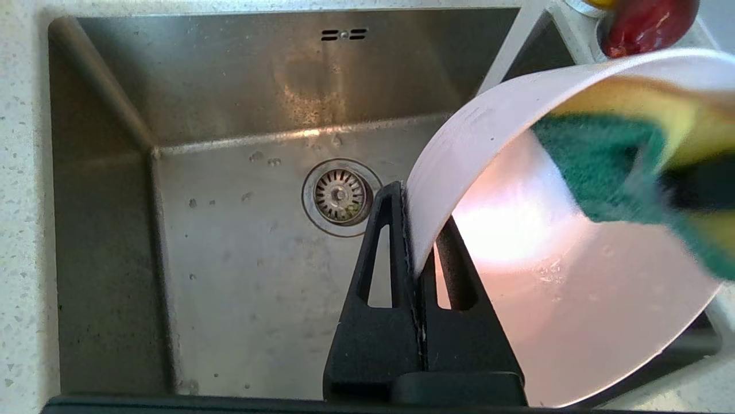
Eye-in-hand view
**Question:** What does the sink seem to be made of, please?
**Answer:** The sink seems to be made of brushed metal, probably stainless steel.

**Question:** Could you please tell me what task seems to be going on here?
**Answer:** A bowl appears to be getting scrubbed with a sponge over a sink.

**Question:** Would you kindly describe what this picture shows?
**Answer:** A black gripper holds the rim of a pale pinkish-white bowl over a metal sink while a yellow and green sponge is held inside it, with a speckled pale countertop around the sink and a shiny dark red object in the top right corner.

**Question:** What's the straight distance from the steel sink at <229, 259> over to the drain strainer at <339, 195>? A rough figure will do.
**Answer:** 0.17 metres

